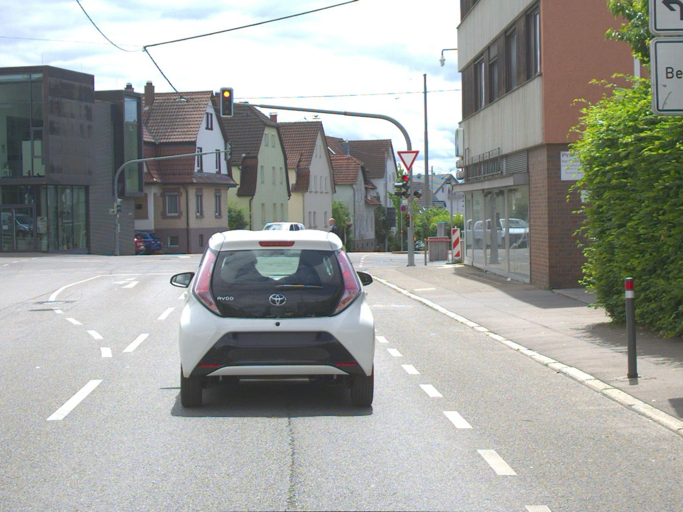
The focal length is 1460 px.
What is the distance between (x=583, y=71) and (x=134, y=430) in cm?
2080

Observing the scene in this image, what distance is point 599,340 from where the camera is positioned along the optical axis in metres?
18.3

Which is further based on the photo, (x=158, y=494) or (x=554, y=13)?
(x=554, y=13)

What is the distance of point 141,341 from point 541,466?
10.4 meters

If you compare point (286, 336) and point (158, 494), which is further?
point (286, 336)

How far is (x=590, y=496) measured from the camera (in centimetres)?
826

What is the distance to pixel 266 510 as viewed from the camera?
7.80 m

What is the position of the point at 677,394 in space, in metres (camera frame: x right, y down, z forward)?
(2.89, 1.18, 12.61)

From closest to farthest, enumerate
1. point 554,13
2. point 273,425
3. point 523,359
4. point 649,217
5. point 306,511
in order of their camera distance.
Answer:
1. point 306,511
2. point 273,425
3. point 523,359
4. point 649,217
5. point 554,13

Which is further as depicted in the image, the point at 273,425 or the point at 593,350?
the point at 593,350

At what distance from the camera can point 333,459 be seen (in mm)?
9441

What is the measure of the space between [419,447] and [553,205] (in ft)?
71.1

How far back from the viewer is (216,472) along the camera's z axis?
29.8ft

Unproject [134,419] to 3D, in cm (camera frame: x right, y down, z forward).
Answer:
(-165, 129, 1159)

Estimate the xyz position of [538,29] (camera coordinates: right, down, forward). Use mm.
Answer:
(4399, -5015, 32639)

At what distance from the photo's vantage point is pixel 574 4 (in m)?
29.9

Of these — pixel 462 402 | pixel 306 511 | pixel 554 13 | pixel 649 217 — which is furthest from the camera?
pixel 554 13

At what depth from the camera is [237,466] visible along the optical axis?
923cm

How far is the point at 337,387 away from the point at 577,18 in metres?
19.6

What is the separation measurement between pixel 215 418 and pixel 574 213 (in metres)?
19.7

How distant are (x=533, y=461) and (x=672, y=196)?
7.82m

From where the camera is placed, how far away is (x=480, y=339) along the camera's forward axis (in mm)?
19386

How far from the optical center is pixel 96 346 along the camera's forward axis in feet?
60.4
